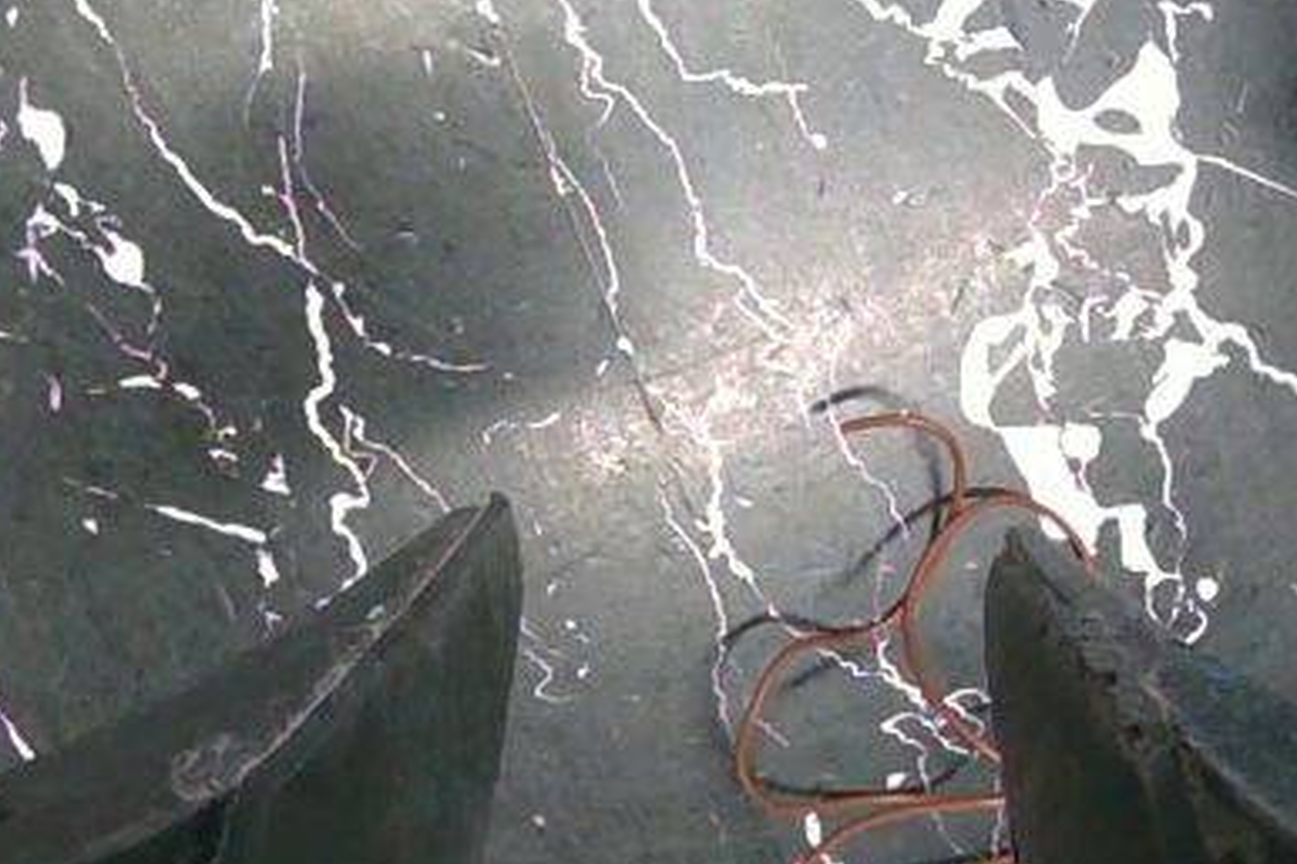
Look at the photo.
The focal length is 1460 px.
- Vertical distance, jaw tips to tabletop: 10 centimeters
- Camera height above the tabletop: 24 centimeters
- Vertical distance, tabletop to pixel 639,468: 0 centimeters
